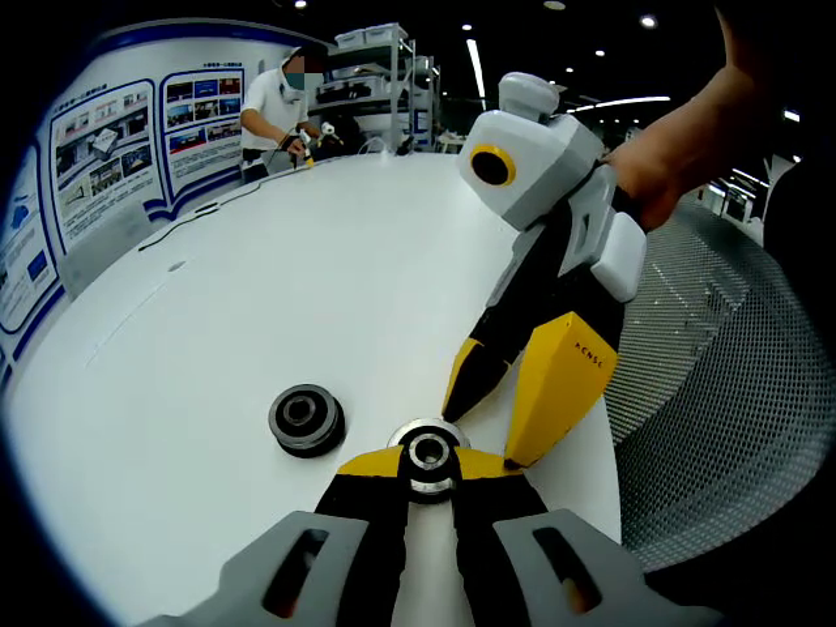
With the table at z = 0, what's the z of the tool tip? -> The fingertips are 27mm off the table.
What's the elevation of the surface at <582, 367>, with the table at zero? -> Measured up from the table, the surface at <582, 367> is at 91mm.
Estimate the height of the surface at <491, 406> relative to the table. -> The surface at <491, 406> is 0mm above the table.
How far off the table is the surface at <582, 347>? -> Measured up from the table, the surface at <582, 347> is at 95mm.
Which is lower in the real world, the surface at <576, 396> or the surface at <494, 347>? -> The one that's lower is the surface at <494, 347>.
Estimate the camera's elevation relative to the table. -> The lens's height over the table is 146mm.
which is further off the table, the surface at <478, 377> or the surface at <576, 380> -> Of the surface at <478, 377> and the surface at <576, 380>, the surface at <576, 380> is higher.
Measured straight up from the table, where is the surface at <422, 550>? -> The surface at <422, 550> is 0mm above the table.
